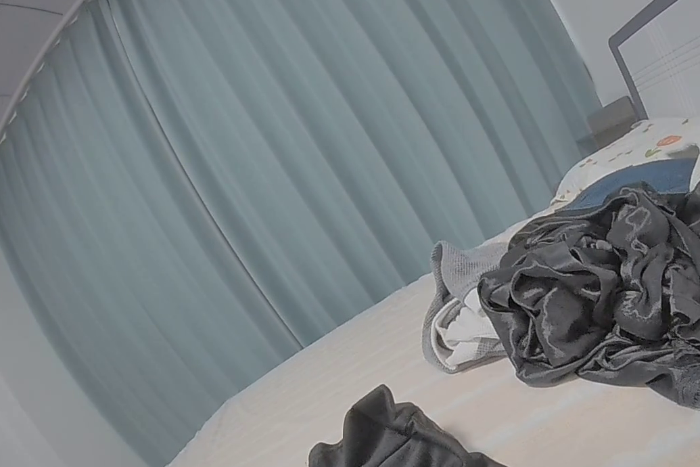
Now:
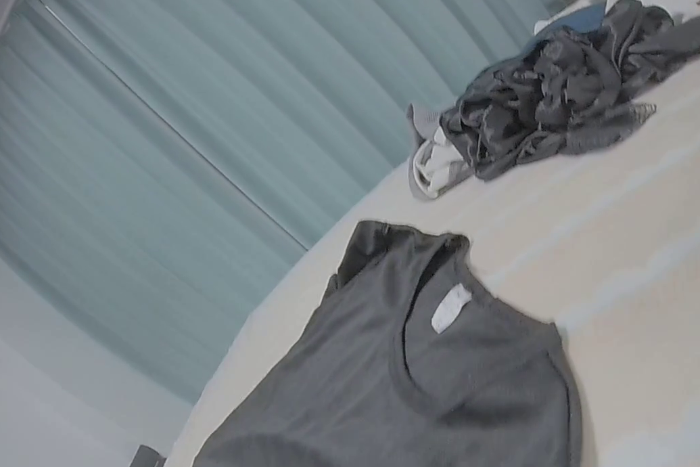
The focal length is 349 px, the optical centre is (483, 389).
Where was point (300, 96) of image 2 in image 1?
[326, 190]
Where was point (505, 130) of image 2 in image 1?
[571, 329]
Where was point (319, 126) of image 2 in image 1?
[339, 226]
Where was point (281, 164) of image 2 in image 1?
[293, 255]
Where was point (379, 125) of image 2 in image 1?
[398, 237]
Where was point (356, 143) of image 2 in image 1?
[371, 251]
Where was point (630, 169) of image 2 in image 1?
out of view
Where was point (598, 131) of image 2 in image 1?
out of view
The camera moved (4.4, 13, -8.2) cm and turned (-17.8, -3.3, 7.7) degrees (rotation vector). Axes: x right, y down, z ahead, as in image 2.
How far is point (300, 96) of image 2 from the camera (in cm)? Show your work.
In image 1: (326, 190)
Lens distortion: too large to triangulate
Depth by eye ~ 108.6 cm
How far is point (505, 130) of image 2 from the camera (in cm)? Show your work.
In image 1: (571, 329)
Lens distortion: too large to triangulate
Depth by eye ~ 29.9 cm
